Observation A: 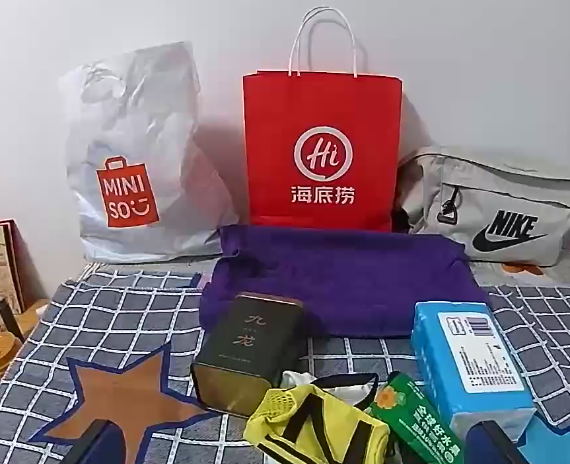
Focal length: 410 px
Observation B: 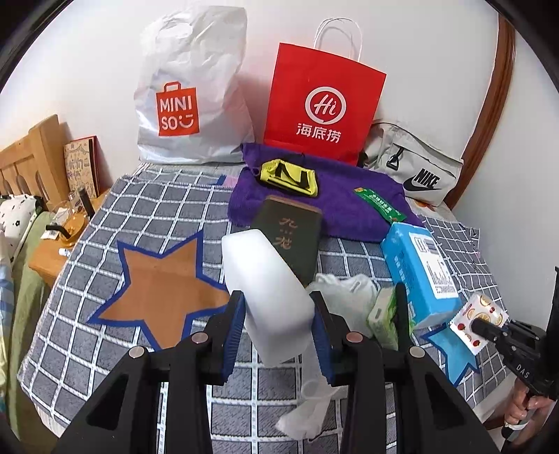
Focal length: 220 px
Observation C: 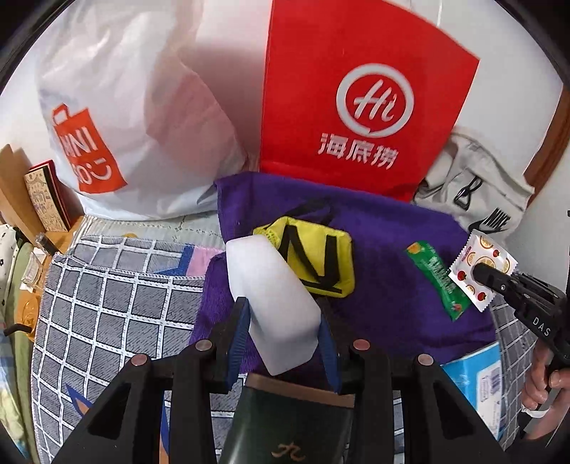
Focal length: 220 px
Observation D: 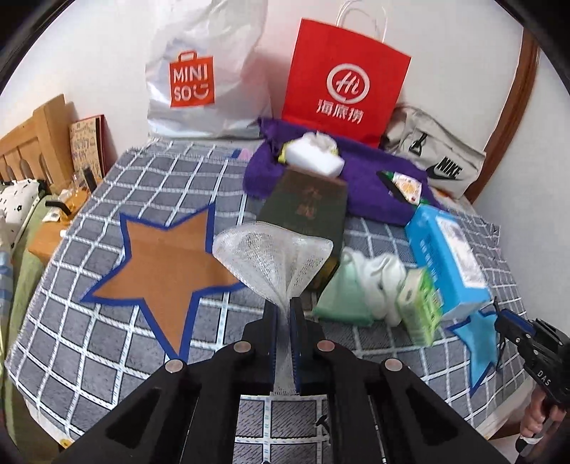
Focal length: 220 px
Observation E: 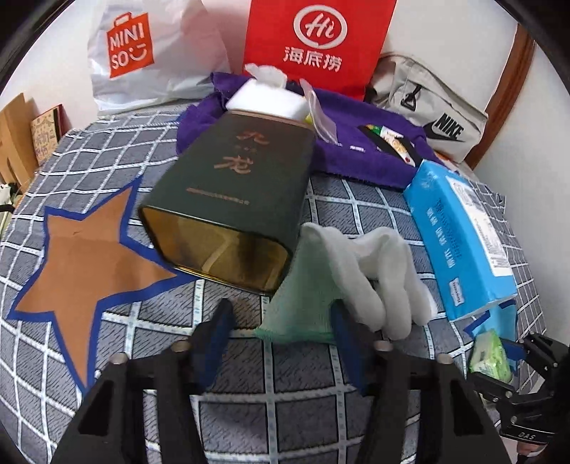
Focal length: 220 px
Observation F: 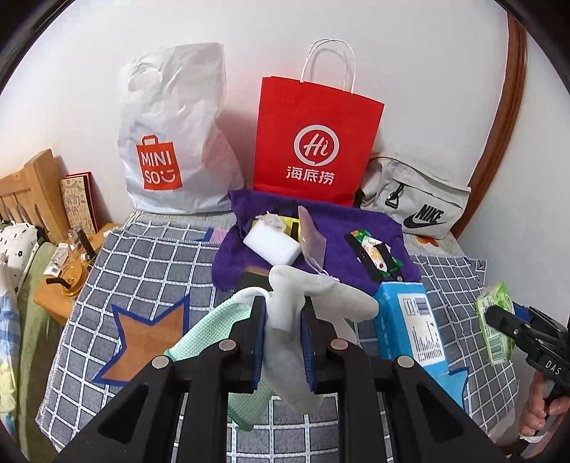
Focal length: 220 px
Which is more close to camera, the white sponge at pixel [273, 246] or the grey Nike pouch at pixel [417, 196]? The white sponge
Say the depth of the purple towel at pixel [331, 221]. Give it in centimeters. 46.6 centimeters
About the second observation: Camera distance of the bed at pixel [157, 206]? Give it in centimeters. 30.9 centimeters
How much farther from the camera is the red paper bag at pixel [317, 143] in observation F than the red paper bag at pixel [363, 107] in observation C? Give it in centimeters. 19.4 centimeters
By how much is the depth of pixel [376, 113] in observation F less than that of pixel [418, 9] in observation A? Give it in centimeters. 27.6 centimeters
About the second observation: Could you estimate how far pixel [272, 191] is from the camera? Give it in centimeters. 35.3 centimeters
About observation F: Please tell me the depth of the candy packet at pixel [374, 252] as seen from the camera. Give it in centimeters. 39.8 centimeters
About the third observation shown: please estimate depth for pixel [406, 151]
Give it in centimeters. 21.3 centimeters
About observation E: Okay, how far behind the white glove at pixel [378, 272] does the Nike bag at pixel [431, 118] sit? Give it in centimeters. 18.3 centimeters
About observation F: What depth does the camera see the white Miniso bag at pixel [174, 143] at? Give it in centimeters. 27.9 centimeters
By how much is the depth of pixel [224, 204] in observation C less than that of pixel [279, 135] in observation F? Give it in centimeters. 14.7 centimeters
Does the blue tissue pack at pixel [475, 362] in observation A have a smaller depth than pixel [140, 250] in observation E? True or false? False
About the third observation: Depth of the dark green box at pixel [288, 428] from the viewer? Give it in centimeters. 10.1 centimeters
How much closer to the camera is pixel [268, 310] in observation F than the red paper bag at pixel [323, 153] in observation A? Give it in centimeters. 49.7 centimeters
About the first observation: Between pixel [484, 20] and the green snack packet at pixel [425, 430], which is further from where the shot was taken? Pixel [484, 20]
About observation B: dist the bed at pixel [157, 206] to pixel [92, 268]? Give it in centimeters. 14.9 centimeters
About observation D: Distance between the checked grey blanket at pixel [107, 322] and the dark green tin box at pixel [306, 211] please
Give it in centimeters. 21.7 centimeters
